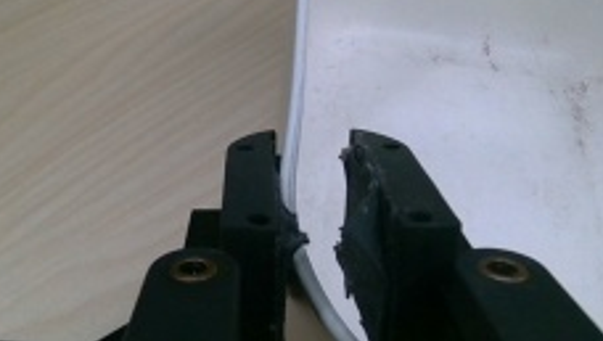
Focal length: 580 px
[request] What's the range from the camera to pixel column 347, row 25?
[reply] 31.6 centimeters.
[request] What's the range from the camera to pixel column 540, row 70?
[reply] 31.3 centimeters.
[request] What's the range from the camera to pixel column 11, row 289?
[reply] 22.1 centimeters.
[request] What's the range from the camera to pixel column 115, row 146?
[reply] 26.7 centimeters.
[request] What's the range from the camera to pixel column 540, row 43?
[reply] 31.4 centimeters.
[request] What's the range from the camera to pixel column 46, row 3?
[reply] 32.0 centimeters.
